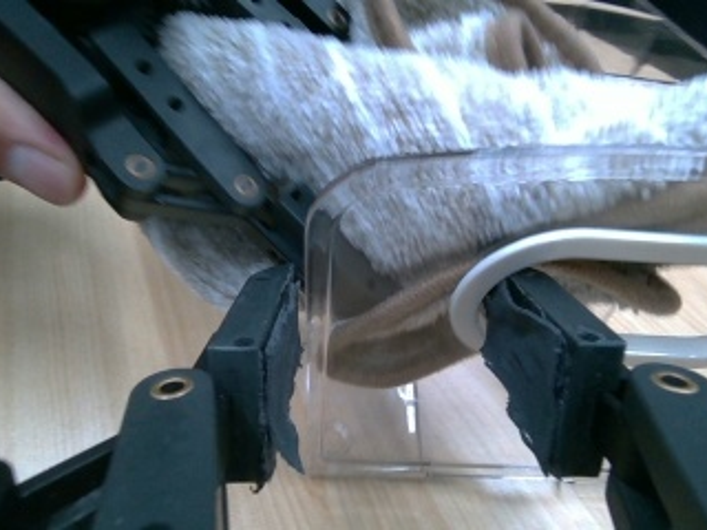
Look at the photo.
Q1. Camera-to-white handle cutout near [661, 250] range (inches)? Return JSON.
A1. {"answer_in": 3.3}

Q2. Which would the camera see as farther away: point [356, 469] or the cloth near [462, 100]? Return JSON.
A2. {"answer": "point [356, 469]"}

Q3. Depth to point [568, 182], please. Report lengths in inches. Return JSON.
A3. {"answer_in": 3.7}

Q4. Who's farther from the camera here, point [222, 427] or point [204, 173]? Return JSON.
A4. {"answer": "point [204, 173]"}

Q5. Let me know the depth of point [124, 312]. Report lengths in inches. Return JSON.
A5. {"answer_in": 9.0}

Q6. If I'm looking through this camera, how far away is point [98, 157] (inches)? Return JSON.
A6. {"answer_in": 3.8}

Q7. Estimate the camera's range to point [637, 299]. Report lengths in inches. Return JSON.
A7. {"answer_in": 3.8}

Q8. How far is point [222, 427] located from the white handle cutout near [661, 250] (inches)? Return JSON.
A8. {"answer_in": 3.1}

